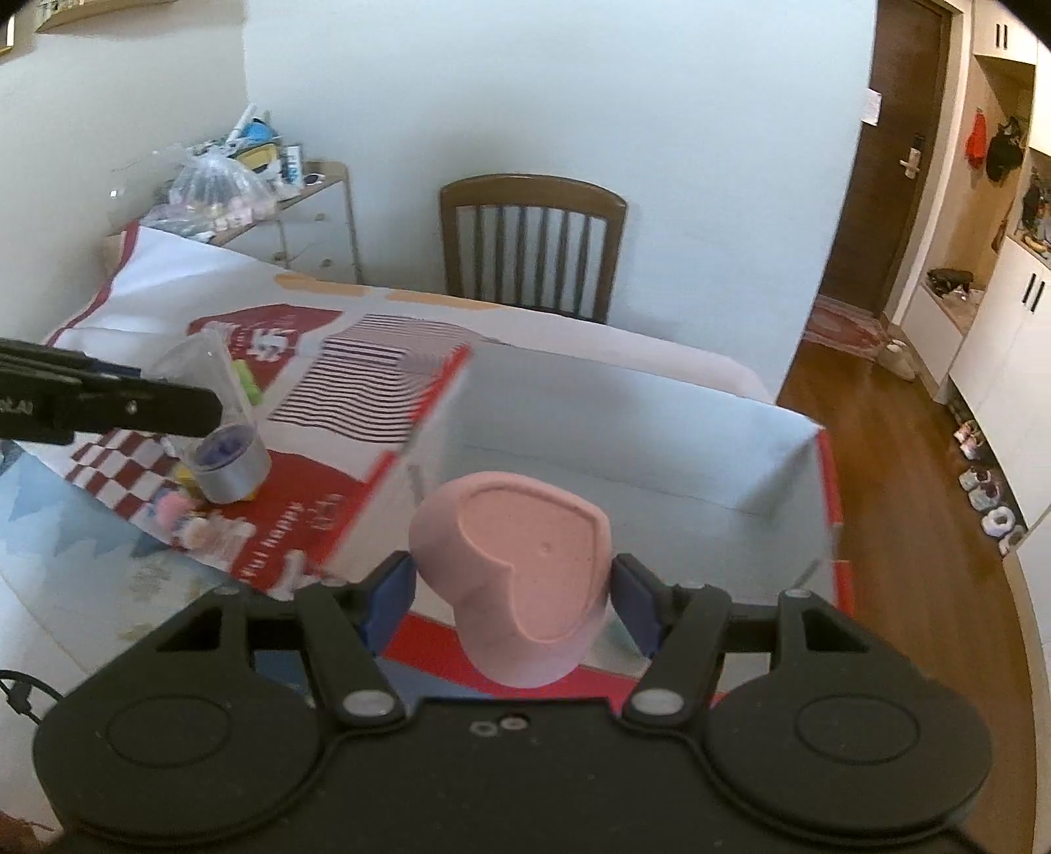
The pastel pink heart-shaped box is approximately 5.0 cm in width.
Measured from the camera, the pastel pink heart-shaped box is 12.7 cm away.
